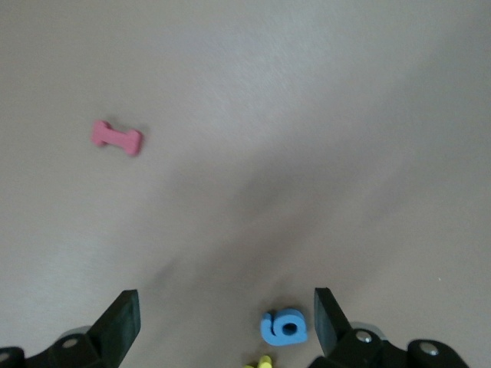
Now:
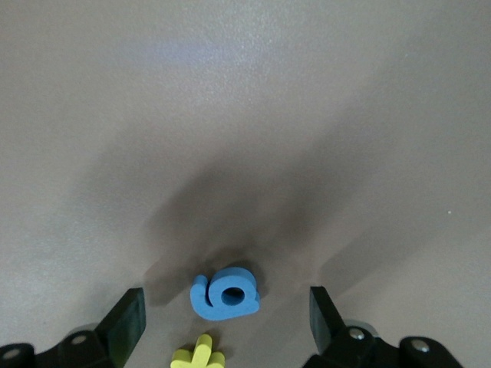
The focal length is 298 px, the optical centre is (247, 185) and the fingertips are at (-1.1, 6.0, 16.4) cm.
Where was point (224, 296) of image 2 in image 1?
[283, 328]
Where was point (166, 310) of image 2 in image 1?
[241, 335]
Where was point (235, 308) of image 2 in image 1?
[291, 338]
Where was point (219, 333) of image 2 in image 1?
[277, 356]
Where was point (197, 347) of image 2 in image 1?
[262, 364]
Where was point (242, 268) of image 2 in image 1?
[295, 310]
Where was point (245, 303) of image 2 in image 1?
[297, 335]
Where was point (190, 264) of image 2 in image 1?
[261, 305]
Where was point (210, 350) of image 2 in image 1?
[271, 366]
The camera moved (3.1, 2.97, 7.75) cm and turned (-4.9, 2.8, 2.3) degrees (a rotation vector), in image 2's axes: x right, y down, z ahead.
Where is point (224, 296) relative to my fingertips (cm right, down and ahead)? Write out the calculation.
Match in image 1: (283, 328)
Lens distortion: small
Corrected for the turn = (283, 328) rotated by (4.9, -2.8, -2.3) degrees = (272, 296)
Parallax in x = 272 - 224 = 48 px
Pixels from centre = 272 - 247 = 25 px
Depth = (focal length * move right - pixels from centre * move ahead) / parallax = (298 * 3.1 - 25 * 7.75) / 48 = (923.8 - 193.75) / 48 = 730.05 / 48 = 15.2 cm
Right of the camera = (x - centre x) * depth / focal length = (224 - 247) * 15.2 / 298 = -1.2 cm
Down from the camera = (y - centre y) * depth / focal length = (296 - 185) * 15.2 / 298 = 5.7 cm
From the fingertips = (right, down, depth) - fingertips = (-1.2, 5.7, 15.2) - (-1.1, 6.0, 16.4) = (-0.1, -0.3, -1.2) cm
Would the fingertips close on that exact spot? yes
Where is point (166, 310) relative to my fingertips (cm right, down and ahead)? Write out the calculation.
Match in image 1: (241, 335)
Lens distortion: small
Corrected for the turn = (241, 335) rotated by (4.9, -2.8, -2.3) degrees = (232, 305)
Parallax in x = 232 - 166 = 66 px
Pixels from centre = 232 - 247 = -15 px
Depth = (focal length * move right - pixels from centre * move ahead) / parallax = (298 * 3.1 - (-15) * 7.75) / 66 = (923.8 - (-116.25)) / 66 = 1040.05 / 66 = 15.8 cm
Right of the camera = (x - centre x) * depth / focal length = (166 - 247) * 15.8 / 298 = -4.3 cm
Down from the camera = (y - centre y) * depth / focal length = (310 - 185) * 15.8 / 298 = 6.6 cm
From the fingertips = (right, down, depth) - fingertips = (-4.3, 6.6, 15.8) - (-1.1, 6.0, 16.4) = (-3.2, 0.6, -0.6) cm
Would the fingertips close on that exact spot? maybe
